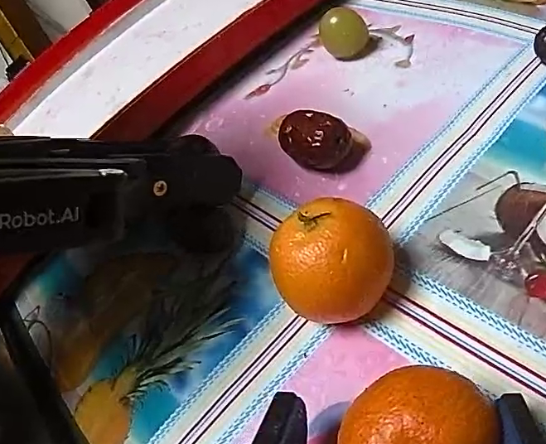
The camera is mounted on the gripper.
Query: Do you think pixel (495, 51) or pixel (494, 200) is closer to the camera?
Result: pixel (494, 200)
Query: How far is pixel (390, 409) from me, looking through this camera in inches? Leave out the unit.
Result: 4
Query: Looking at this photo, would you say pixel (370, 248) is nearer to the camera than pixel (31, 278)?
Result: yes
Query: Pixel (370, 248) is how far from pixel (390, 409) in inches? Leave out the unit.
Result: 2
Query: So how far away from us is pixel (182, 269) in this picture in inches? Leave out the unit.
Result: 8
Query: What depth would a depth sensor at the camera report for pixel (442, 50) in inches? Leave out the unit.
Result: 9
